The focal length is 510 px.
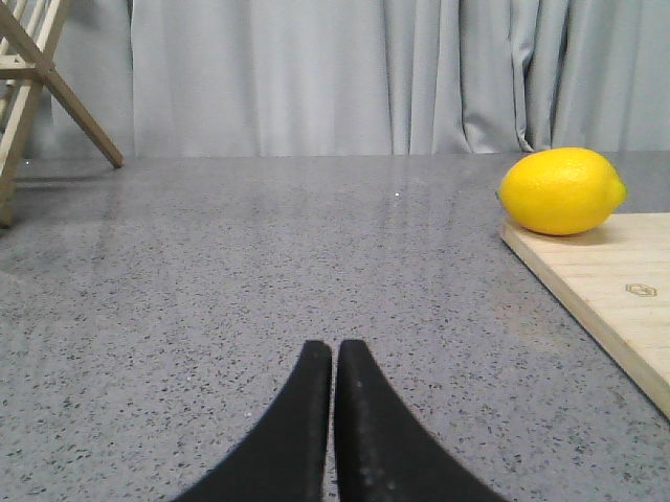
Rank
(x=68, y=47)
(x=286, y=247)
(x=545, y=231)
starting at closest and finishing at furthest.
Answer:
1. (x=545, y=231)
2. (x=286, y=247)
3. (x=68, y=47)

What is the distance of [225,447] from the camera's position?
229 mm

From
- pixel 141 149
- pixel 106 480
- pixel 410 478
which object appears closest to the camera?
pixel 410 478

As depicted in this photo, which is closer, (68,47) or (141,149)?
(68,47)

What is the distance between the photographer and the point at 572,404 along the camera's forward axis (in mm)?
252

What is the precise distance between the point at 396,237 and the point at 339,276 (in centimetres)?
9.4

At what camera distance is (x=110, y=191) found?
0.61 meters

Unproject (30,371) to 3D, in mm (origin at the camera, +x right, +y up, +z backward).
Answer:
(-166, -77, -284)

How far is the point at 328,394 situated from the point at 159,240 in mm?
407

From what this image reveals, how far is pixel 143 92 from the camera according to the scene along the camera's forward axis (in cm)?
73.7

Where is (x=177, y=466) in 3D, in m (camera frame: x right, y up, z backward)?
(-0.067, -0.100, -0.219)

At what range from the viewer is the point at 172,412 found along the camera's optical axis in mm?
250

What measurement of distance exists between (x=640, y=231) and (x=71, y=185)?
61.0 cm

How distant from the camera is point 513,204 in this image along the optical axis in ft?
1.33

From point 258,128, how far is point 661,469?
0.68m

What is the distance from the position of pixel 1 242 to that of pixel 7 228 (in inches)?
1.59

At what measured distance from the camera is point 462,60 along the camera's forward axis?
74.2 centimetres

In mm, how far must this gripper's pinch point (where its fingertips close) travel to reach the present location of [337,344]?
189

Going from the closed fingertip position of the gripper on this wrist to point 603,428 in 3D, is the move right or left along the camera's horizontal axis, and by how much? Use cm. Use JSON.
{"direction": "right", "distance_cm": 12.2}

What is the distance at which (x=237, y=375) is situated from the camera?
277 mm

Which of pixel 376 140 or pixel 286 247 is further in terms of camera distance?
pixel 376 140

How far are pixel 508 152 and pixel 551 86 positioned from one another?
0.11 metres

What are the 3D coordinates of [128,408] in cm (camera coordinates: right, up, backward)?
(-10.1, -8.7, -25.4)

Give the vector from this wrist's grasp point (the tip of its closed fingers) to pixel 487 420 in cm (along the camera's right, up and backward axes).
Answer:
(7.1, -5.6, -12.5)

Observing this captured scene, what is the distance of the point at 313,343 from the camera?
0.354 ft

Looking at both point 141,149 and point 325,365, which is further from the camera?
point 141,149

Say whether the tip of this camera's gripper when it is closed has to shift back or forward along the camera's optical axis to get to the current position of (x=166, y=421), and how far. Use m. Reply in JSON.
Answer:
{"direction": "forward", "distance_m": 0.129}
